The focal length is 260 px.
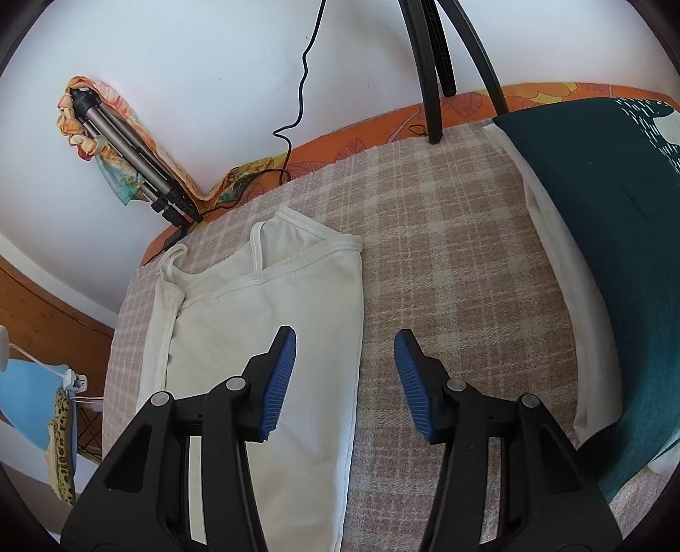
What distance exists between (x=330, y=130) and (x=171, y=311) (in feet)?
0.960

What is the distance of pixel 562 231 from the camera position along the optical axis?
81 millimetres

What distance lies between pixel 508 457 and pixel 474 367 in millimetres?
71

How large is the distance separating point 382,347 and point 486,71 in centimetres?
22.4

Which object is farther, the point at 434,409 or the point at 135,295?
the point at 135,295

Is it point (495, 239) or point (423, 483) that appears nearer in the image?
point (423, 483)

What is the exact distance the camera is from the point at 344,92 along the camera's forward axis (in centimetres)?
25.6

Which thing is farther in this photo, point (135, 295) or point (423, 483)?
point (135, 295)

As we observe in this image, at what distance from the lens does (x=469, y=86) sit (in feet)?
0.740

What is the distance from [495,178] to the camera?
158mm

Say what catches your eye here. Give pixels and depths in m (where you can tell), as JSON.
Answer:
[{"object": "blanket", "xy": [446, 238], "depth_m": 0.157}, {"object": "tripod", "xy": [139, 157], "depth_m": 0.261}, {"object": "dark teal cushion", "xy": [604, 221]}]

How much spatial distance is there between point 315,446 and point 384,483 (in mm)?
48

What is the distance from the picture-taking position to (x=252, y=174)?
32.9 centimetres

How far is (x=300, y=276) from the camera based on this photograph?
0.192 meters

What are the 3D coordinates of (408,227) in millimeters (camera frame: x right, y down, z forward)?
(46, -27, 174)

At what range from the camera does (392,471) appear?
0.342 ft

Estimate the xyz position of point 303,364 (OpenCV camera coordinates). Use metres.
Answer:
(-0.025, 0.064, 0.162)

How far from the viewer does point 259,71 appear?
22.7 cm
